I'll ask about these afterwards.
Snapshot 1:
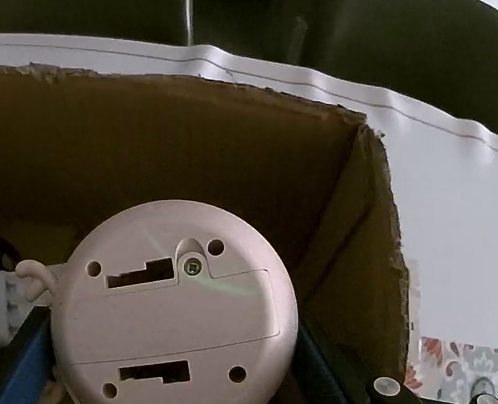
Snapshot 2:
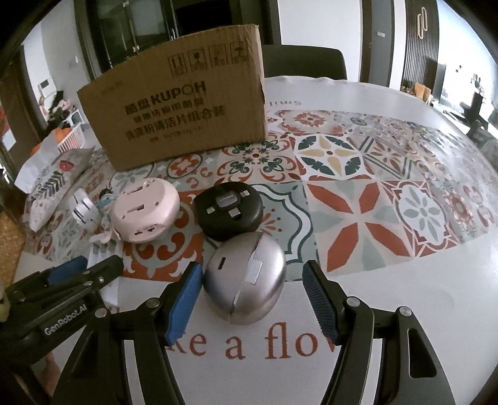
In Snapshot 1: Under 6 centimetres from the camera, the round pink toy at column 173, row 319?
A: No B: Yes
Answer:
A
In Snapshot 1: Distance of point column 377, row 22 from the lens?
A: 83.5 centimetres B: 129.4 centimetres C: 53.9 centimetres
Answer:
C
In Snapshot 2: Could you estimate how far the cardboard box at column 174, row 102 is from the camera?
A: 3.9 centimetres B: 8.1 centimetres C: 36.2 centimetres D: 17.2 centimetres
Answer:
D
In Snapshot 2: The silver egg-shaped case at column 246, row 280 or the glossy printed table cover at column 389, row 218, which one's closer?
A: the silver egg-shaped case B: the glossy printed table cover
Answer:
A
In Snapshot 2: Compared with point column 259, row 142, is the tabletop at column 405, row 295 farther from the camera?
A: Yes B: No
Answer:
B
